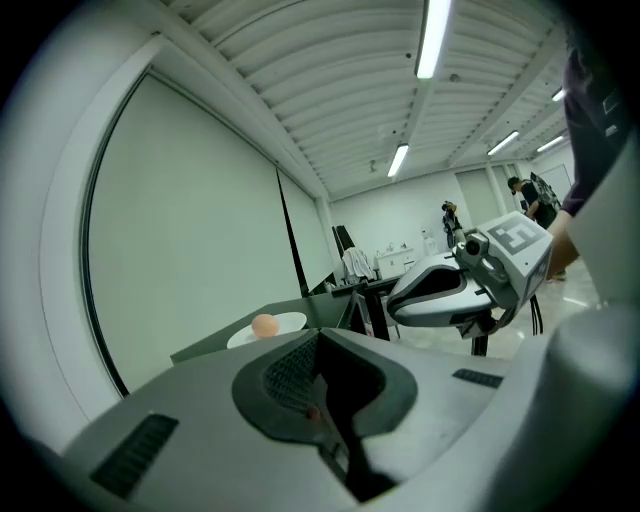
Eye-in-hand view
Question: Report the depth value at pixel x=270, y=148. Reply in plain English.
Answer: The depth is 165.5 centimeters.

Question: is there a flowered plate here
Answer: No.

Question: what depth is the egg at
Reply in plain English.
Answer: Around 24.5 centimeters.

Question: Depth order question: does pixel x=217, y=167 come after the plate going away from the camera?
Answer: Yes.

